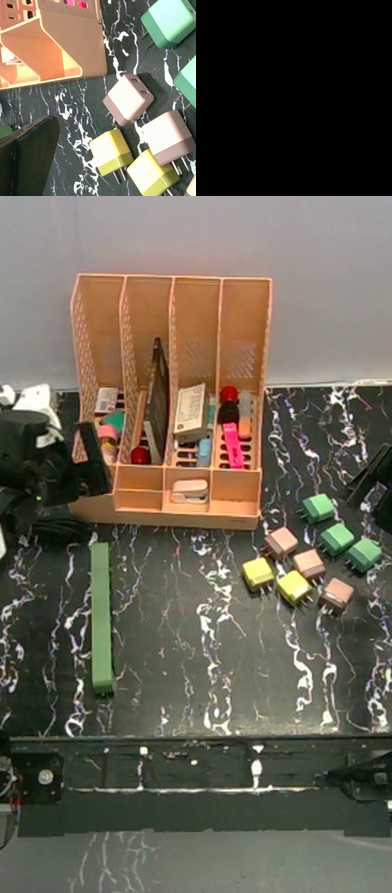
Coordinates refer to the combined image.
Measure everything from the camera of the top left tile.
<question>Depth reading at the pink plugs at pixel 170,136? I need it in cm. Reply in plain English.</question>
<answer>25.8 centimeters or so.</answer>
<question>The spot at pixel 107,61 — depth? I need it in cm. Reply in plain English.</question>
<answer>Roughly 34.0 centimeters.</answer>
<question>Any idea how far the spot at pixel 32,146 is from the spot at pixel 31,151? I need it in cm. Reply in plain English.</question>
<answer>Approximately 0.2 centimeters.</answer>
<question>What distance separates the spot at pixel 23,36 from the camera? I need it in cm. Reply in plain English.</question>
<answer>35.0 centimeters.</answer>
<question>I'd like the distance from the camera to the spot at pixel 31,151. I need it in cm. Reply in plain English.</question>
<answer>12.1 centimeters.</answer>
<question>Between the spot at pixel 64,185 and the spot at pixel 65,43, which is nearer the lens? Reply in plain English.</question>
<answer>The spot at pixel 65,43.</answer>
